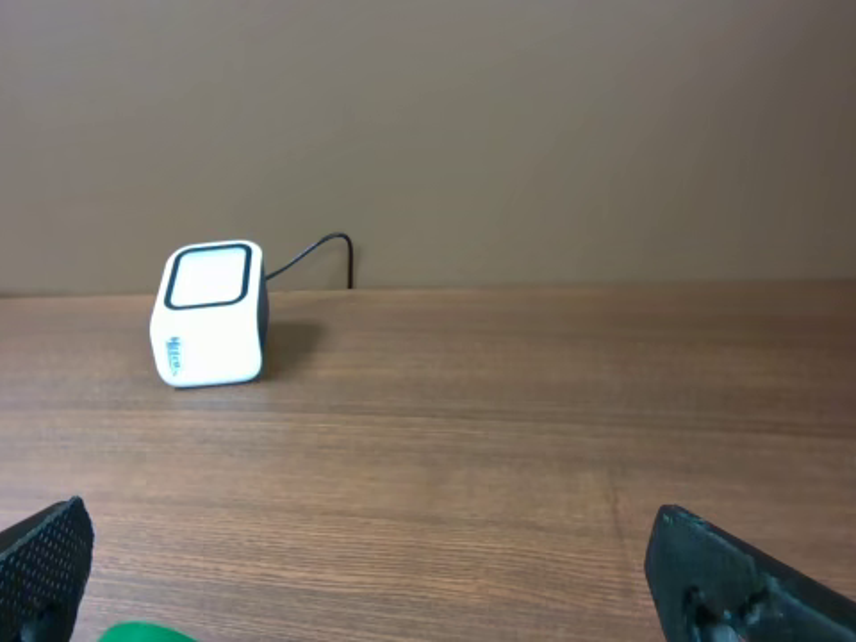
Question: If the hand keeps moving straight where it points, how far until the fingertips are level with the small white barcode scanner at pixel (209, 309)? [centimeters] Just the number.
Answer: 36.1

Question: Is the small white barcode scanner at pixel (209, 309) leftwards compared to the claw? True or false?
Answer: True.

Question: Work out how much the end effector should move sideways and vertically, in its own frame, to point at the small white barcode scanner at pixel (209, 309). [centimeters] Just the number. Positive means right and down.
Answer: [-13.3, 11.8]

